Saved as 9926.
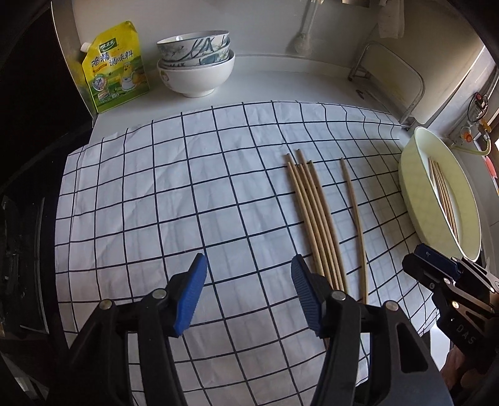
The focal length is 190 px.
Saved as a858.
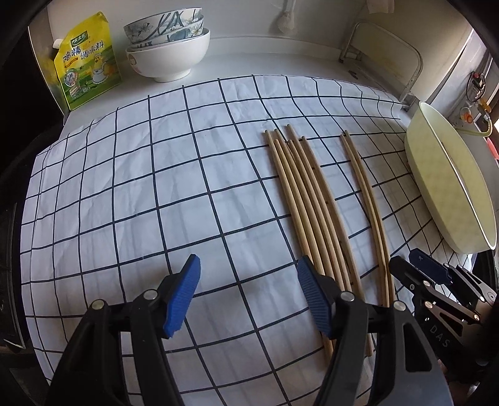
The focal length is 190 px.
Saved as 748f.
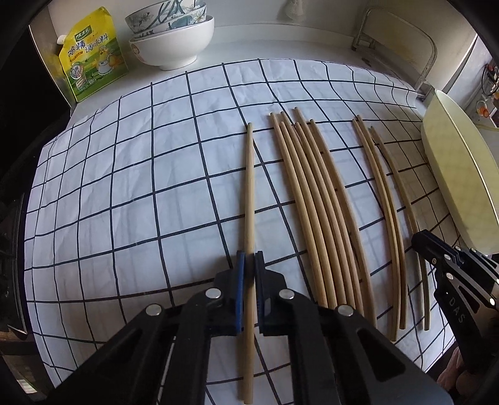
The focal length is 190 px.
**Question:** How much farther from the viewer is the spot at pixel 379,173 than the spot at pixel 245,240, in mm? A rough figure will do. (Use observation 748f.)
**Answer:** 25

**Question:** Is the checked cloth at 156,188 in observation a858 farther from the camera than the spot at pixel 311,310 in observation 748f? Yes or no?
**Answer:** Yes

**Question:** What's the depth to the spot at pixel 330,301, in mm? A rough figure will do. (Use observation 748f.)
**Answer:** 115

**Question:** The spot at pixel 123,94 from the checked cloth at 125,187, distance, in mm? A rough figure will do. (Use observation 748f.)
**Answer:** 197

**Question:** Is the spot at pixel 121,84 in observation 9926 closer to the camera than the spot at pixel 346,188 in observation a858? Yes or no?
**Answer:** No

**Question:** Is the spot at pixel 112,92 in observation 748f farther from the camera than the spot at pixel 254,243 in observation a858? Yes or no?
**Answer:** Yes

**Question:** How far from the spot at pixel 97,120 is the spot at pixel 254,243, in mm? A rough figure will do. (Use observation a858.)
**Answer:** 265

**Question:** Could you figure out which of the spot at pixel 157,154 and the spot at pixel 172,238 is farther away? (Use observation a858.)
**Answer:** spot at pixel 157,154

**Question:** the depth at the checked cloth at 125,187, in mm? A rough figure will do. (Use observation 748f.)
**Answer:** 148

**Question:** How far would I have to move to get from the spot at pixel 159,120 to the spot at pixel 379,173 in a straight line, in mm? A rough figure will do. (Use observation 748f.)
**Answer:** 239

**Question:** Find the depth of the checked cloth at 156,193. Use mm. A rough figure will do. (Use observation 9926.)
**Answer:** 215

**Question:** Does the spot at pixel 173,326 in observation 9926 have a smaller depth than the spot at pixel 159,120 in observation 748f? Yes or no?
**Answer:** Yes

